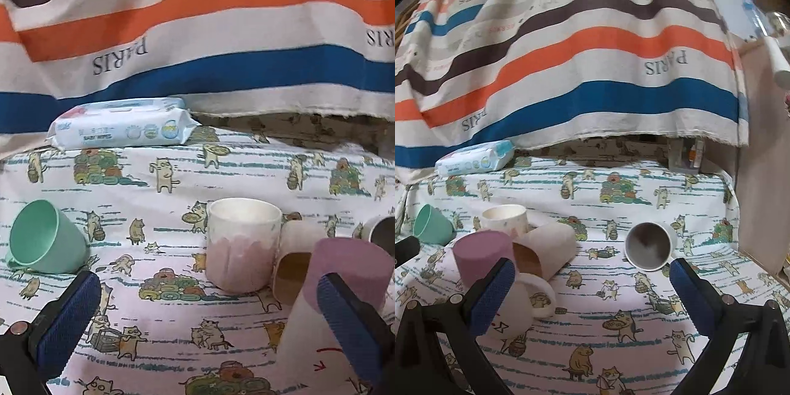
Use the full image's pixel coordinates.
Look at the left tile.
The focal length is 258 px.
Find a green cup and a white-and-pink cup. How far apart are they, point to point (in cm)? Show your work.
Green cup: pixel (45, 237), depth ≈ 30.5 cm
White-and-pink cup: pixel (242, 246), depth ≈ 25.2 cm
Offset in the image plane ≈ 26.0 cm
Depth offset = 30.5 - 25.2 = 5.3 cm
Distance = √(offset in the image plane² + depth offset²) = √(26.0² + 5.3²) = 26.5 cm
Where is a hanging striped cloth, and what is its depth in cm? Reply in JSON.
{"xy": [191, 24], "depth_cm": 33.9}
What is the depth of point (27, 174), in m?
0.32
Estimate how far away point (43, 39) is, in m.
0.29
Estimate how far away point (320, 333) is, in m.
0.14
